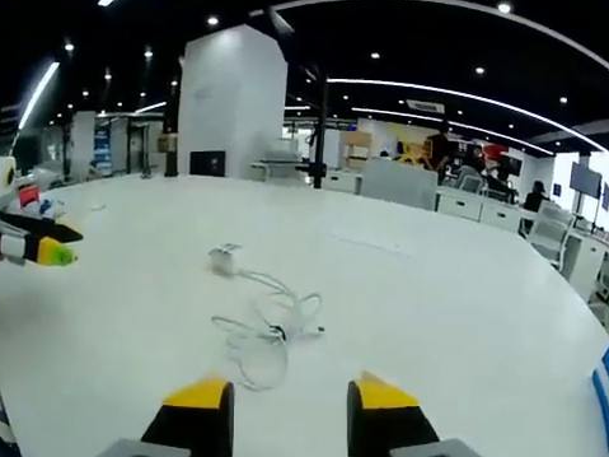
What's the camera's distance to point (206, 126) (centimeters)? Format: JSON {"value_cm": 291.7}
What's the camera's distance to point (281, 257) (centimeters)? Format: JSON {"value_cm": 42.8}
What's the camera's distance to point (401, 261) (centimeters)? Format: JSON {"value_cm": 45.8}
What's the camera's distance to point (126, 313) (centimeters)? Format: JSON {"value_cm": 23.5}
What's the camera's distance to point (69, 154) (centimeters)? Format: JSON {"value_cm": 414.4}
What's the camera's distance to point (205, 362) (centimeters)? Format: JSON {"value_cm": 19.4}
